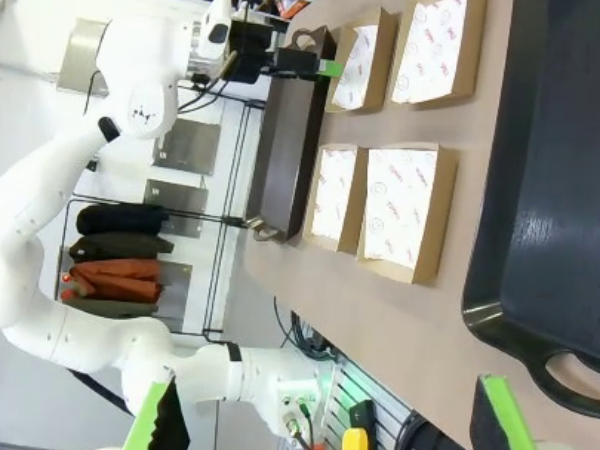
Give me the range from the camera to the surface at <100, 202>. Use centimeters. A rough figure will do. 389 cm
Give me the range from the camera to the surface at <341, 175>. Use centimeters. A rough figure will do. 75 cm
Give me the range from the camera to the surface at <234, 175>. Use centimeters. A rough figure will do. 423 cm
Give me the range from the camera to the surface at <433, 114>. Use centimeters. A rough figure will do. 59 cm
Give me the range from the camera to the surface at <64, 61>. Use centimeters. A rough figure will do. 365 cm
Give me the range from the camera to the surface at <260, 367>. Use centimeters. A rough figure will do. 103 cm
